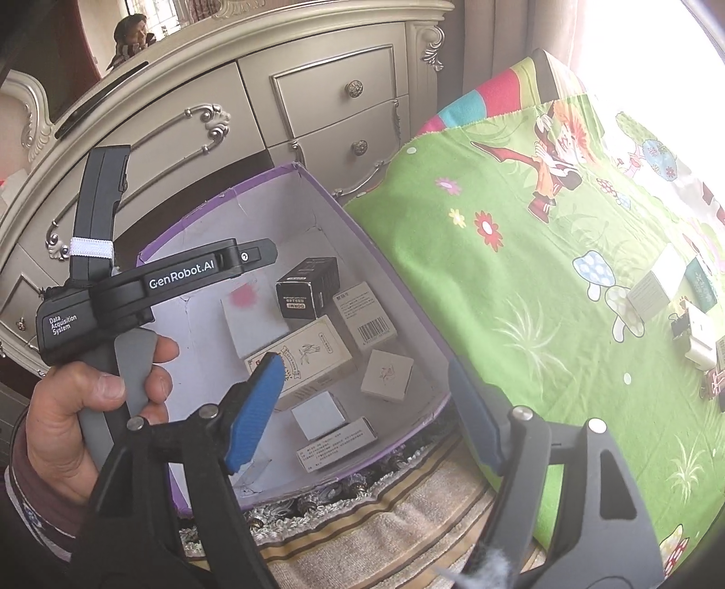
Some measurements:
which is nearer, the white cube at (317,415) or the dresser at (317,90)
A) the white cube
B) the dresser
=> A
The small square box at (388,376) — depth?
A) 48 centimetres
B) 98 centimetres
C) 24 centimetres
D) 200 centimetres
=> C
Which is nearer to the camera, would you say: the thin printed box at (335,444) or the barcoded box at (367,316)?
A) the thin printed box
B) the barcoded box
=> A
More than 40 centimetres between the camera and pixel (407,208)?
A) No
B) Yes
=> A
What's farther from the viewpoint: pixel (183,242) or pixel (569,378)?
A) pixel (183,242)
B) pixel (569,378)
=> A
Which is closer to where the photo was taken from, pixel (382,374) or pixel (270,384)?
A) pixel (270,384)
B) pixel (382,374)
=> A
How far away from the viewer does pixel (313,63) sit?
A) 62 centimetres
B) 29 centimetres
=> B
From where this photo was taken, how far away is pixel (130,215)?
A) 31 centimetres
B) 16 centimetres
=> A
